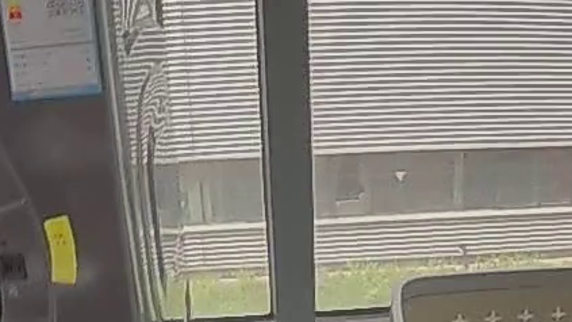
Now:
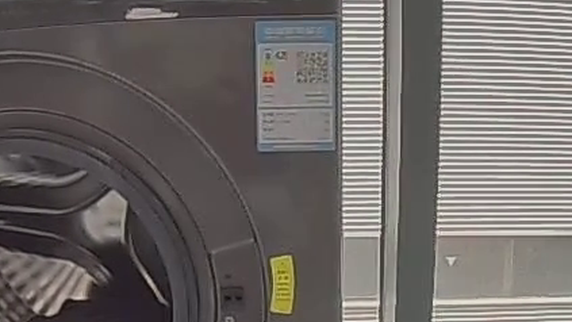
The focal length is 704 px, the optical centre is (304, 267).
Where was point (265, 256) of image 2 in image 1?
[38, 219]
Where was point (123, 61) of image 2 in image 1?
out of view
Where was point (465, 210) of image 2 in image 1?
[353, 135]
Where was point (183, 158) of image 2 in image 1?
out of view
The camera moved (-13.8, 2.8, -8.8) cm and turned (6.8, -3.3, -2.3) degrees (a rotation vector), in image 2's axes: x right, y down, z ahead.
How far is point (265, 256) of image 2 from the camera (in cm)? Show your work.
In image 1: (38, 219)
Lens distortion: too large to triangulate
Depth ≈ 62.3 cm
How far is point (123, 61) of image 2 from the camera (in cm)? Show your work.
In image 1: out of view, so can't triangulate
Depth ≈ 56.6 cm
